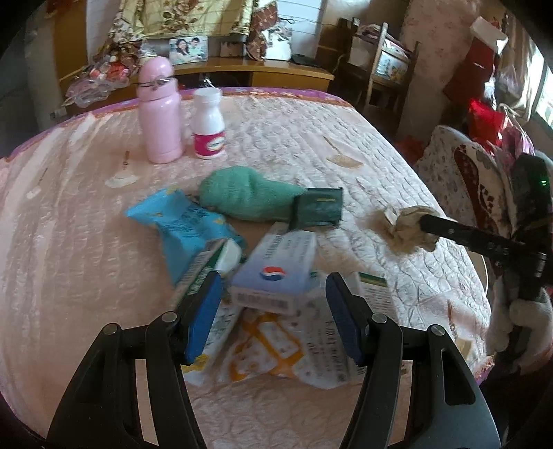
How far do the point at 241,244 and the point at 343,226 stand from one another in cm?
13.2

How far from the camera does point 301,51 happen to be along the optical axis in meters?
1.257

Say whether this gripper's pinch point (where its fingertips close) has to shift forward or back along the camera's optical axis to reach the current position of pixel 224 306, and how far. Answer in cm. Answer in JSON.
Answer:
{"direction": "forward", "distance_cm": 2.1}

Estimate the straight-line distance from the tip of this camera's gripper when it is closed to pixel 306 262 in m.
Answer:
0.041

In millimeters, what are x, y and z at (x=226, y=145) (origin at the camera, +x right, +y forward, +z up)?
(-81, 345, 137)

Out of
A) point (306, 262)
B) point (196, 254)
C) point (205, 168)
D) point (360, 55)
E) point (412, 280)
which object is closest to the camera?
point (306, 262)

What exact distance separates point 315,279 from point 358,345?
0.351ft

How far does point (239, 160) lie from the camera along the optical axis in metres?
0.322

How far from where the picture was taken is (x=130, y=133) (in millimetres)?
355

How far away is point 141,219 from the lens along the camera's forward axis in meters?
0.202

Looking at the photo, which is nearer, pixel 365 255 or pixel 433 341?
pixel 433 341

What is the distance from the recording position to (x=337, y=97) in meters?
0.638

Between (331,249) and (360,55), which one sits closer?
(331,249)

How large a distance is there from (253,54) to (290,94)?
93.7 cm

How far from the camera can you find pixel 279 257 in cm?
16.5

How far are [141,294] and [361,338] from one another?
20.2 centimetres

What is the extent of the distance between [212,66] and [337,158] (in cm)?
118.6

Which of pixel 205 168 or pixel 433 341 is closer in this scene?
pixel 433 341

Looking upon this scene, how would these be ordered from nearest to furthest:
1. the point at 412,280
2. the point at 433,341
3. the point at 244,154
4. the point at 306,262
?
the point at 433,341 < the point at 306,262 < the point at 412,280 < the point at 244,154

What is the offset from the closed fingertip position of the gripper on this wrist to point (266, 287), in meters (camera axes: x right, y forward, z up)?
(-0.004, 0.003, -0.005)

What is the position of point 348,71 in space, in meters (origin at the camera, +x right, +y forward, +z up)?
(0.565, 1.212, 1.142)

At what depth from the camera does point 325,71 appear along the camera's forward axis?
47.17 inches

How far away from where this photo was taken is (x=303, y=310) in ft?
0.579

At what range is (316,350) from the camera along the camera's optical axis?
15.3 cm

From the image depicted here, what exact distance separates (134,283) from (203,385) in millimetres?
124

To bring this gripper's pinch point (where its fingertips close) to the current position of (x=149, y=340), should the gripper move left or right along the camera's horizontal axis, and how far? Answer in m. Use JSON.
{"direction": "left", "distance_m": 0.044}

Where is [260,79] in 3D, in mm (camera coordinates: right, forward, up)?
(-83, 1134, 927)
